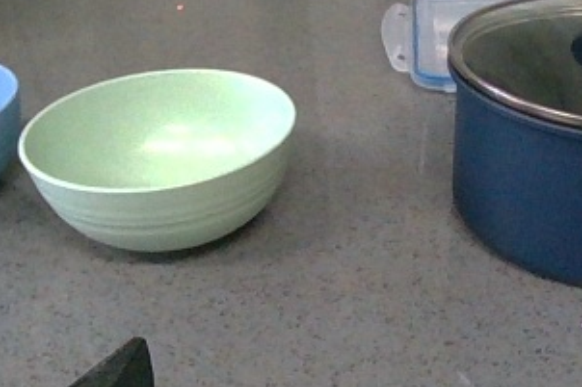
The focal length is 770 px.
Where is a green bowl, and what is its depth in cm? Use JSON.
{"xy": [160, 160], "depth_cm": 42.9}
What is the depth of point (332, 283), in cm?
36.0
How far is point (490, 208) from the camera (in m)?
0.370
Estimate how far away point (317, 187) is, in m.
0.437
